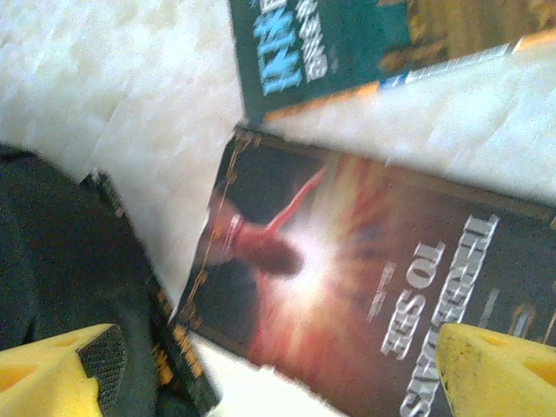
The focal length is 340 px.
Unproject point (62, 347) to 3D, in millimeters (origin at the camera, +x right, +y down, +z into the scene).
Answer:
(-49, 31, 77)

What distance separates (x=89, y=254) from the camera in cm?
19.7

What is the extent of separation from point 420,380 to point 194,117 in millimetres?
224

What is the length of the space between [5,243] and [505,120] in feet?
0.850

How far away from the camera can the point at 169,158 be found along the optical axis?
0.866 feet

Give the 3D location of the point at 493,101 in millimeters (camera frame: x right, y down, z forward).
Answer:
(113, -58, 177)

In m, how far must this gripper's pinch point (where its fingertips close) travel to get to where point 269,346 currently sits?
0.132

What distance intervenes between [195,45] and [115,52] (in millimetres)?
84

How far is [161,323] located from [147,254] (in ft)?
0.182

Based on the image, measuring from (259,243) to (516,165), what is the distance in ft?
0.488

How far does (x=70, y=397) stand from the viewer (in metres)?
0.072

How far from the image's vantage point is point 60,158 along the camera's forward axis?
0.315 metres

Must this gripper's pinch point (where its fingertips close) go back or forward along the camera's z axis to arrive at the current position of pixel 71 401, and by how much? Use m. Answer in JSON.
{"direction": "back", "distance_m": 0.021}

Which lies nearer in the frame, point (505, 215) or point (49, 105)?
point (505, 215)

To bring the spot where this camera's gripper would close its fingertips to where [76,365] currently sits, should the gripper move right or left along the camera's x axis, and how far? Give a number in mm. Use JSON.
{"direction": "left", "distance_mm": 45}

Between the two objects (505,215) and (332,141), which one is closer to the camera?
(505,215)

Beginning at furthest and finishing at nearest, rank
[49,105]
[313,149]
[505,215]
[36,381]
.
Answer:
1. [49,105]
2. [313,149]
3. [505,215]
4. [36,381]

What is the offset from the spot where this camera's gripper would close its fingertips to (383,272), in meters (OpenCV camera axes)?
(0.058, -0.002, 0.095)

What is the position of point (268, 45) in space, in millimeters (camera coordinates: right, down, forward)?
(-7, -109, 222)

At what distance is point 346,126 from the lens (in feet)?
0.684

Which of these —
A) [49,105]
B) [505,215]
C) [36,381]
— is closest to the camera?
[36,381]

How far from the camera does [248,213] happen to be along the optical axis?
22.4 cm

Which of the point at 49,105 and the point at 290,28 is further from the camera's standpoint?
the point at 49,105

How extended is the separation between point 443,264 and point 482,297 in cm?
2.3

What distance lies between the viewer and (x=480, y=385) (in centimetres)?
7.5

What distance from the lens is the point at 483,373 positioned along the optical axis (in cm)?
7.4

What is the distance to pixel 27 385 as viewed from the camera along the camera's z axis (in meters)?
0.062
